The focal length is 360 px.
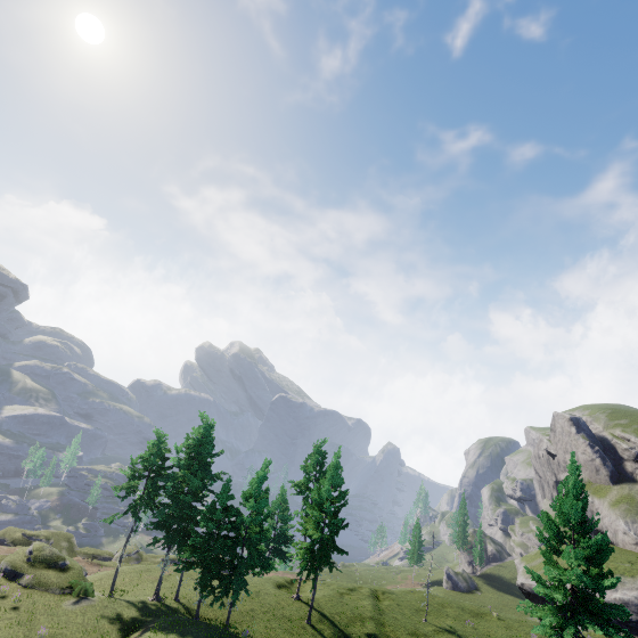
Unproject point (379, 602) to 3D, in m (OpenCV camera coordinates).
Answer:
(6.20, 28.53, 36.95)

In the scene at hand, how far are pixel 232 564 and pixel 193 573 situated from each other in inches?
611

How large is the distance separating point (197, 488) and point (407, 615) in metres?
23.5

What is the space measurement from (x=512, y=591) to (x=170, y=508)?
6838 cm

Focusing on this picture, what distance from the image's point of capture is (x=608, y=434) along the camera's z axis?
6445 centimetres

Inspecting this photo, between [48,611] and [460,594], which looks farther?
[460,594]

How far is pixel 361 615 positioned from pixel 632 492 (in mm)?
50917

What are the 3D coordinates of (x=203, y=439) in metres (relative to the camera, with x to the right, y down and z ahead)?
(-9.57, 10.11, 30.94)

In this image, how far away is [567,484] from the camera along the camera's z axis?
21.7 m

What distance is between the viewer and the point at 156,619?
25084 mm

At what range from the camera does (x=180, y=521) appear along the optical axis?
28795mm

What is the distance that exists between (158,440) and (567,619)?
30742 mm

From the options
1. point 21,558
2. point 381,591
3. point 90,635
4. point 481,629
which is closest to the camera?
point 90,635

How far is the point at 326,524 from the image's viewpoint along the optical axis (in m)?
31.7

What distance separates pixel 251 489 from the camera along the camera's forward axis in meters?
26.7

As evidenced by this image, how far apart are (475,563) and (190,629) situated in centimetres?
6667

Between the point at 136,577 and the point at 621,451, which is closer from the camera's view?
the point at 136,577

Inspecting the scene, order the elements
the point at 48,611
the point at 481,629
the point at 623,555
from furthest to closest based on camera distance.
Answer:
the point at 623,555
the point at 481,629
the point at 48,611

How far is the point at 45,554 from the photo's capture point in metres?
29.2

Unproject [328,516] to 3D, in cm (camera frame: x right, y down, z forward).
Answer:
(90, 1698, 3145)

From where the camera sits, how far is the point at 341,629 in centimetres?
2998

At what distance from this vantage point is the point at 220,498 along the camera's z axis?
2715 cm

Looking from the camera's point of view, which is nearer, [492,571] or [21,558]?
[21,558]
